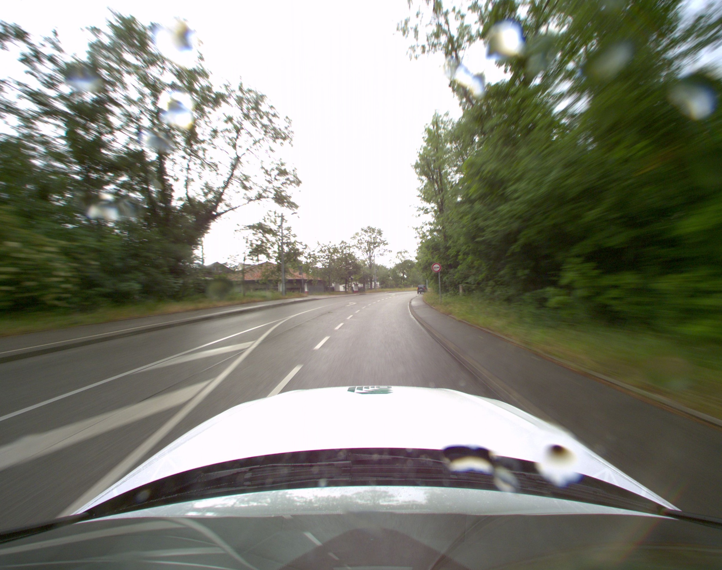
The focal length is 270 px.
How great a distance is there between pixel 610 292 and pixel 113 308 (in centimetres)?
1621

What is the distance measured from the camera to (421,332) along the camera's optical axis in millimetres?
8817

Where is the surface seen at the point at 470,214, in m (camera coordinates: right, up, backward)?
(2.77, 1.81, -7.18)

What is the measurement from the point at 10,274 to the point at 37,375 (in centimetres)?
660

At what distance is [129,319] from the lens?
36.9ft

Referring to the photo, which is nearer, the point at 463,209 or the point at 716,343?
the point at 716,343

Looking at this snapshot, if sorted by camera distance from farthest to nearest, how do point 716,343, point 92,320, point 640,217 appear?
point 92,320 → point 640,217 → point 716,343

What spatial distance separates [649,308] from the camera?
4765 millimetres

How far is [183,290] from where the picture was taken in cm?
1869

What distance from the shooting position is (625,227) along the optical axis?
19.6 feet

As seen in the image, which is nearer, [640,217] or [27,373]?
[27,373]

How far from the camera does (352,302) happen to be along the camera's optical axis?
24.9m

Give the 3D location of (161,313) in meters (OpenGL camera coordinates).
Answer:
(-9.78, -1.42, -12.93)

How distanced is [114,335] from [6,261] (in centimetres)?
450

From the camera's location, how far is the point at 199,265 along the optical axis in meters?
20.8

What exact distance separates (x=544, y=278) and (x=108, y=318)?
644 inches

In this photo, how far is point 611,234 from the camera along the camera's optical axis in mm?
5591

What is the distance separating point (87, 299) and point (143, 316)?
1940 mm

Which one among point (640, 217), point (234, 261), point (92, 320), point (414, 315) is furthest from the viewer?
point (234, 261)

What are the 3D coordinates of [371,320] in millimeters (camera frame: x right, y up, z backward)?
(258, -1626, -12137)

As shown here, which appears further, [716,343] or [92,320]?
[92,320]

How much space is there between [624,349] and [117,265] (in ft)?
61.2

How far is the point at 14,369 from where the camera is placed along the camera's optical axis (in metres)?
5.02
